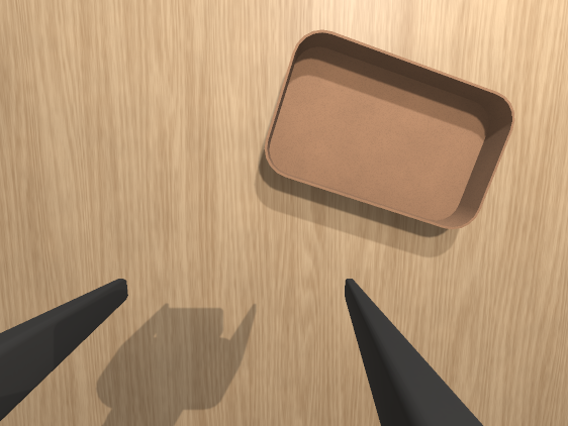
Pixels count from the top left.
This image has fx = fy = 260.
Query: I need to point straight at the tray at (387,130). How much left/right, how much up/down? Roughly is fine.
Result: 13 cm right, then 8 cm up.
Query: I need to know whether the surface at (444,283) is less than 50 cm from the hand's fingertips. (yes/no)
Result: Yes.
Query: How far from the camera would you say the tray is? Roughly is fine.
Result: 31 cm.
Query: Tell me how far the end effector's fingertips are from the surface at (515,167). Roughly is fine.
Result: 38 cm.
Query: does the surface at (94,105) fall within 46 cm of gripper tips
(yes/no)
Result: Yes.
